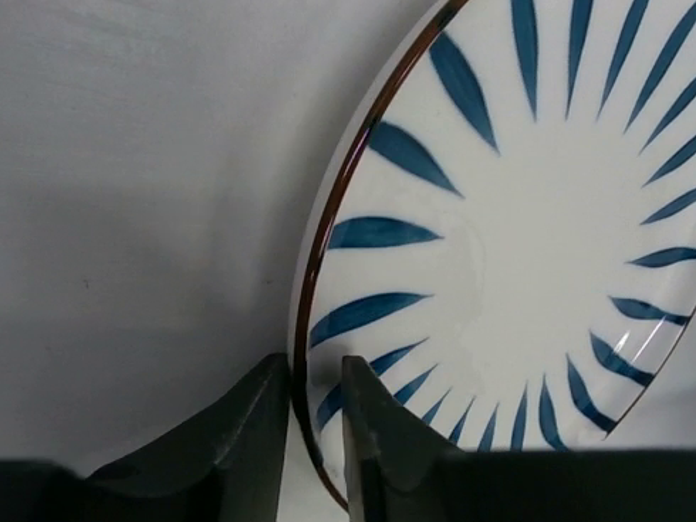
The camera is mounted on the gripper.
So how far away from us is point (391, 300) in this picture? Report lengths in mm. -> It's 152 mm away.
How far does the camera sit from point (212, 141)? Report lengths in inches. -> Close to 4.4 in.
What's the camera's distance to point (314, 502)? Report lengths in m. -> Its depth is about 0.169 m.
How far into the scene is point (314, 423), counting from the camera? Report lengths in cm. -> Roughly 14.8 cm from the viewpoint.
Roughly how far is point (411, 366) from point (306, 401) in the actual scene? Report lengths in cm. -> Around 4.1 cm.
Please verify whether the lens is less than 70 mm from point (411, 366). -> No.
